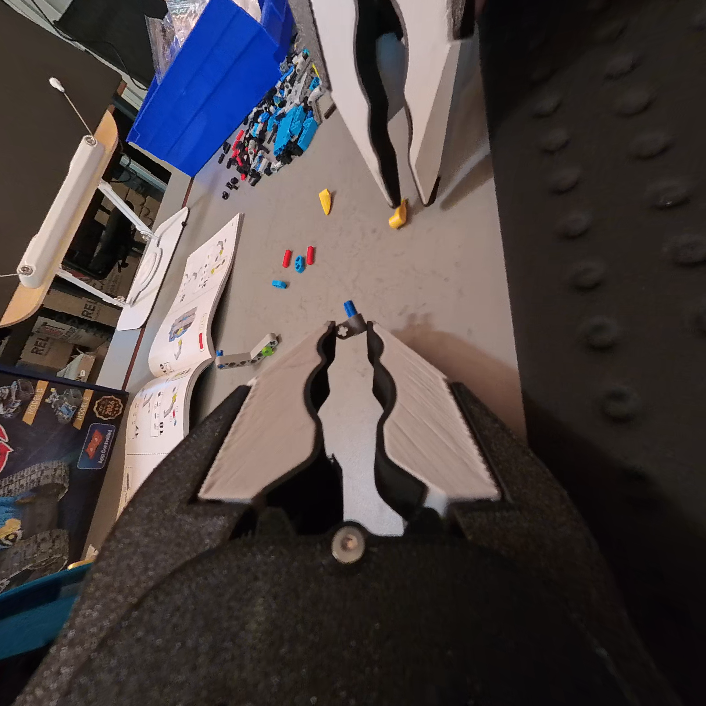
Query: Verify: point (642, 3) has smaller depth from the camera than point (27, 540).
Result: Yes.
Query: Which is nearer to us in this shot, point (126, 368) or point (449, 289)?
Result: Point (449, 289).
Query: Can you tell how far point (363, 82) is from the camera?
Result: 14.1 cm.
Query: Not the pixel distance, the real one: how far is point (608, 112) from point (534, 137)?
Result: 2.4 cm.
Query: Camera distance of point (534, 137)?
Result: 12.8 cm.
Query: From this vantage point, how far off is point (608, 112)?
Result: 11.1 cm.
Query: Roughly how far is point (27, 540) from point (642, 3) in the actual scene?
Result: 58.4 cm.
